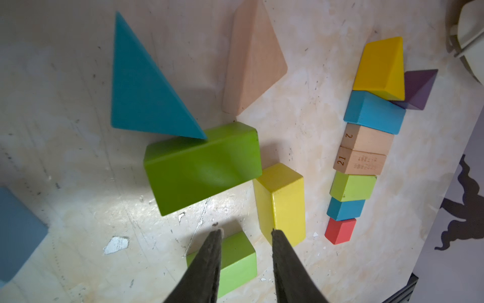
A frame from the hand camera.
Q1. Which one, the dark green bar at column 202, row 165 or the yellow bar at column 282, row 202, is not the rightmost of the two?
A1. the dark green bar

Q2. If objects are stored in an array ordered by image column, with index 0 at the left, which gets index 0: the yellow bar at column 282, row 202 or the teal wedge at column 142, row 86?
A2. the teal wedge

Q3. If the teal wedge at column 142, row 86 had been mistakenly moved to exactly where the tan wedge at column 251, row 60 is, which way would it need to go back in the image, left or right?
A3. left

